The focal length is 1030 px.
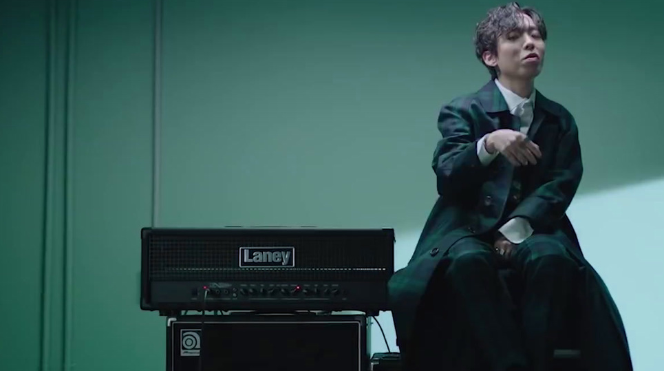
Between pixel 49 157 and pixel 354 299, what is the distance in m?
2.02

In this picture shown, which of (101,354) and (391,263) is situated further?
(101,354)

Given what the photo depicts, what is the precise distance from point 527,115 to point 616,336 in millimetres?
538

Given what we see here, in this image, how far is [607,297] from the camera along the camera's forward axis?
2071 mm

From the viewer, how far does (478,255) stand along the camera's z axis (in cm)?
208

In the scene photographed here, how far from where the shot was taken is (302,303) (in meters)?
2.21

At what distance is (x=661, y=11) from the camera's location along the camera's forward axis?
381 centimetres

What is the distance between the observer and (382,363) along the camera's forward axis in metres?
2.16

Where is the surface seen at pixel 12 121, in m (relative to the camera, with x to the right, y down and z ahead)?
(-1.19, -0.24, 3.92)

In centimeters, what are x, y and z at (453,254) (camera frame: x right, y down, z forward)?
(25, 14, 212)

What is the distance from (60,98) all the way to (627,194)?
214cm

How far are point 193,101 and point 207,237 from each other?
1714 millimetres

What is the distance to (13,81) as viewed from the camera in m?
3.93

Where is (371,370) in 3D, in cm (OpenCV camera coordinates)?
(8, 39, 218)

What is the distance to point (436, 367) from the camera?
2111 mm

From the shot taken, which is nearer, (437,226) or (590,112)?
(437,226)

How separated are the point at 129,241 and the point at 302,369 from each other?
1781 millimetres

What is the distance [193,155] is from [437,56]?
98 cm

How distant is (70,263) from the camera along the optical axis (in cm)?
383

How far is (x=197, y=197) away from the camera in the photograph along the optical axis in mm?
3834

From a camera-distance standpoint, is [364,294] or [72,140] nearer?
[364,294]
